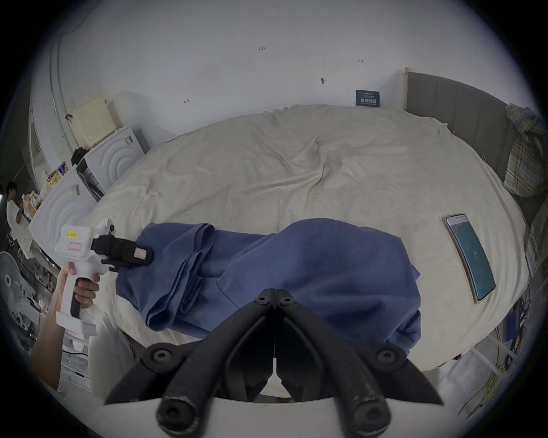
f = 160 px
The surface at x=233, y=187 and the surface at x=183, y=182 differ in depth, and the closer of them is the surface at x=233, y=187.
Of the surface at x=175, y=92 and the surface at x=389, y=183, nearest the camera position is the surface at x=389, y=183.
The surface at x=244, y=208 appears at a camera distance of 11.2in.
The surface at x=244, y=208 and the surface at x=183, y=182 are 9.5in apart.
